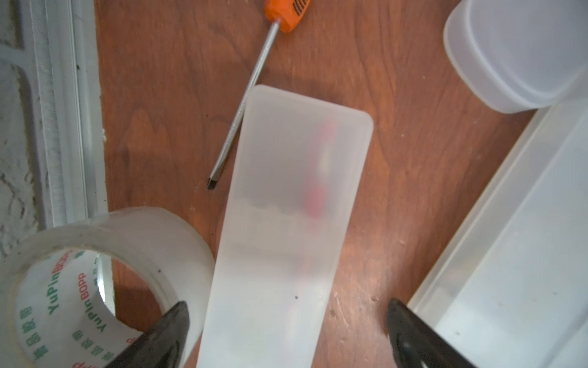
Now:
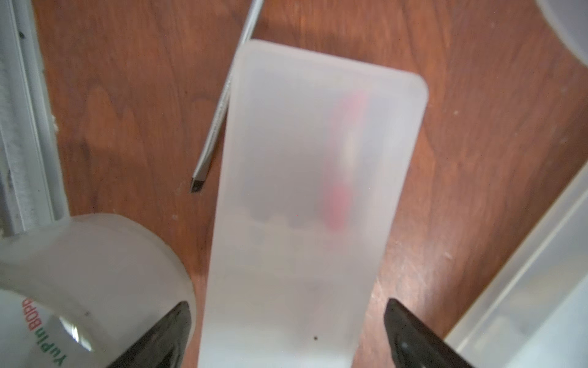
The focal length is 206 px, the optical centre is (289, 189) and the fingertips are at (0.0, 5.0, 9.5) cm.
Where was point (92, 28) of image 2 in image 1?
[140, 68]
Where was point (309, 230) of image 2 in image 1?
[294, 217]
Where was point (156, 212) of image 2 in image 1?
[177, 205]
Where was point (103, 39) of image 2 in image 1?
[148, 75]
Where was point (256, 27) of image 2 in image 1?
[261, 72]
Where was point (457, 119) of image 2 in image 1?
[403, 140]
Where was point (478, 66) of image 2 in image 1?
[416, 104]
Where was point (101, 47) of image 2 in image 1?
[146, 81]
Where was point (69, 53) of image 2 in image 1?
[121, 84]
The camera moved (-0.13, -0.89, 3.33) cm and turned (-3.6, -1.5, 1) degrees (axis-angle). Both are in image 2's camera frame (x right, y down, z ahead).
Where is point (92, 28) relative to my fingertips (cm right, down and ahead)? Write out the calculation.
Same point in image 1: (140, 68)
Lens distortion: small
Corrected for the turn = (140, 68) rotated by (3.6, 1.5, -1) degrees = (140, 55)
Disparity in x = 140 - 92 = 48 px
Pixels from centre = 140 - 289 = -149 px
Depth = (focal length · move right - pixels from centre · move ahead) / disparity = (206 · (-0.13) - (-149) · 3.33) / 48 = (-26.78 - (-496.17)) / 48 = 469.39 / 48 = 9.8 cm
Right of the camera ≈ -9.3 cm
Down from the camera ≈ -7.2 cm
Offset = (right, down, depth) - fingertips = (-9.3, -7.2, 9.8) - (0.0, 5.0, 9.5) = (-9.3, -12.2, 0.3) cm
If I closed now, would that point be between the fingertips? no
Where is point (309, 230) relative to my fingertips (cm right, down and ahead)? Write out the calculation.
Same point in image 1: (294, 217)
Lens distortion: small
Corrected for the turn = (294, 217) rotated by (3.6, 1.5, -1) degrees = (300, 204)
Disparity in y = 204 - 230 = -26 px
Pixels from centre = 204 - 189 = 15 px
Depth = (focal length · move down - pixels from centre · move ahead) / disparity = (206 · (-0.89) - 15 · 3.33) / (-26) = (-183.34 - 49.95) / (-26) = -233.29 / (-26) = 9.0 cm
Right of the camera = (x - centre x) · depth / focal length = (309 - 289) · 9.0 / 206 = 0.9 cm
Down from the camera = (y - centre y) · depth / focal length = (230 - 189) · 9.0 / 206 = 1.8 cm
Offset = (right, down, depth) - fingertips = (0.9, 1.8, 9.0) - (0.0, 5.0, 9.5) = (0.9, -3.2, -0.5) cm
If I closed now, would that point be between the fingertips? no
